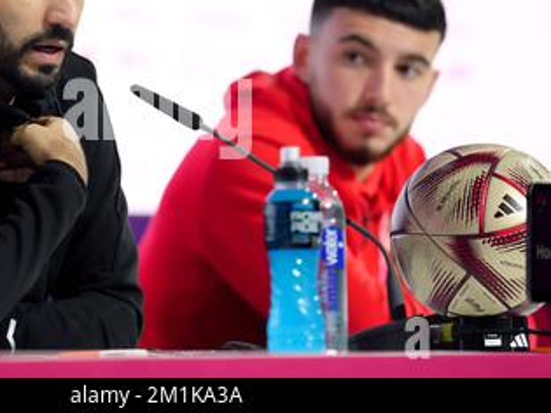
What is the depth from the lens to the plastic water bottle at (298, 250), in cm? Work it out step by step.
Edges: (291, 146), (296, 353)
Actual size across the line of sight ≈ 26.0 cm
Size in pixels = √((296 − 291)² + (353 − 146)²) = 207 px
Focal length ≈ 3190 px
Distance = focal length × actual size ÷ size in pixels = 3190 × 26.0 ÷ 207 = 400.7 cm
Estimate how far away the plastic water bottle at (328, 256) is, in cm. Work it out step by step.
Edges: (319, 155), (344, 351)
Actual size across the line of sight ≈ 26.1 cm
Size in pixels = √((344 − 319)² + (351 − 155)²) = 198 px
Distance = focal length × actual size ÷ size in pixels = 3190 × 26.1 ÷ 198 = 420.5 cm
